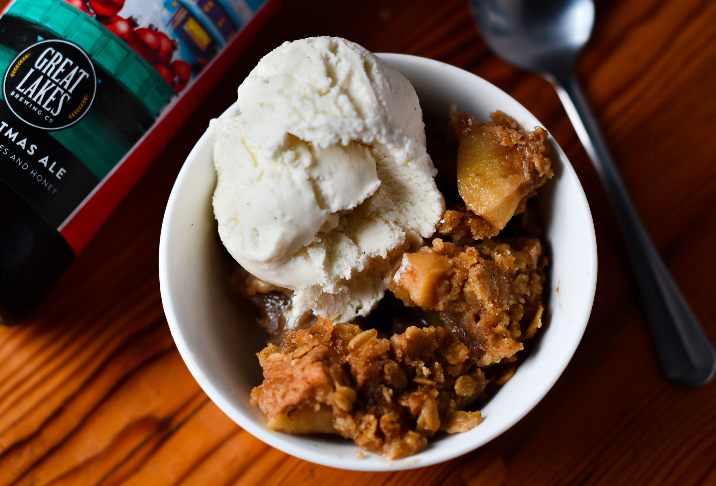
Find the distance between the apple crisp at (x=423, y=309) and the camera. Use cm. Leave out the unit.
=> 17.4
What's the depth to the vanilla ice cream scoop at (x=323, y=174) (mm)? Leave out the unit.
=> 163
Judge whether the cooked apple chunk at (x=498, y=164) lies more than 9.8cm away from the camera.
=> Yes
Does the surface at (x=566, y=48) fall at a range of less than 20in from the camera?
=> Yes
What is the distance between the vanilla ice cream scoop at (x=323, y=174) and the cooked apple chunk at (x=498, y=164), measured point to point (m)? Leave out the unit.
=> 0.045
